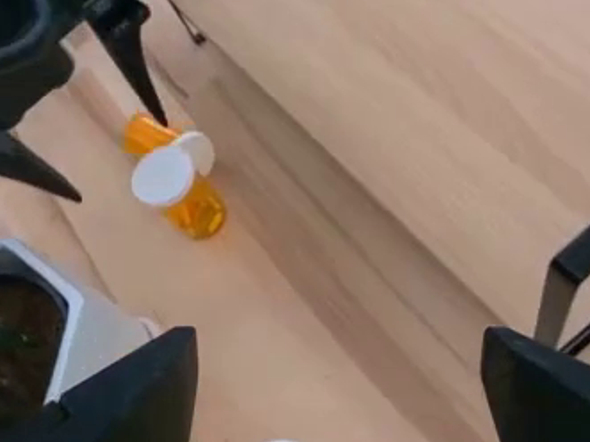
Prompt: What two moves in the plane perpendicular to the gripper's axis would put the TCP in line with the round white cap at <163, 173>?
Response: 9.6 cm to the left / 3.3 cm down.

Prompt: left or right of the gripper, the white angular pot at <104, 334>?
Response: Left.

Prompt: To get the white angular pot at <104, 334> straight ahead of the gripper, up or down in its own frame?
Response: Down.

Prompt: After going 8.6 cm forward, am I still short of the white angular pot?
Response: Yes.

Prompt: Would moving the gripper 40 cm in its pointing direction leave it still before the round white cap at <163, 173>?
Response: No.

